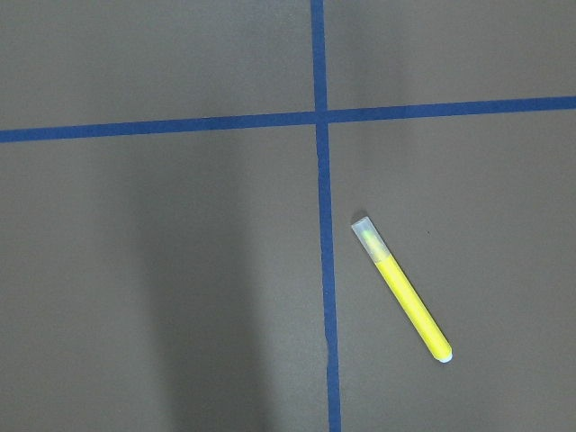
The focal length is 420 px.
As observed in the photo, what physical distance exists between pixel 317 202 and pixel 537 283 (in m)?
0.192

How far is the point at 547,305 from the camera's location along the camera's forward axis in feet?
1.114

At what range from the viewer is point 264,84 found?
333 mm

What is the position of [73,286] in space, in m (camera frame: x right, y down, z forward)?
(-0.182, 0.061, 0.352)

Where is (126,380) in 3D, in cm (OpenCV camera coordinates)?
(-13.9, 14.3, 35.6)

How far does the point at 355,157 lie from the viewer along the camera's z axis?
335mm

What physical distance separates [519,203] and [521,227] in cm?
1.9

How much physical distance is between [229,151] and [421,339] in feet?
0.728

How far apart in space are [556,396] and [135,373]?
0.356 meters

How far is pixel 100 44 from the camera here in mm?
336

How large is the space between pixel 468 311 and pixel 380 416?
115mm

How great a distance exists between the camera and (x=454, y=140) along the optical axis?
0.332 meters

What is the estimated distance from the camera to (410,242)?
339 mm

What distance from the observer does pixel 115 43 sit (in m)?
0.335

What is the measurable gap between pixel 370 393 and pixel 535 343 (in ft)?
0.467

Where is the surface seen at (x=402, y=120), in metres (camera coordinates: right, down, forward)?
(0.091, -0.075, 0.332)

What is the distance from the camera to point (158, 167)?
0.342 metres

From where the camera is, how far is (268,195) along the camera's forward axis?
0.340 metres
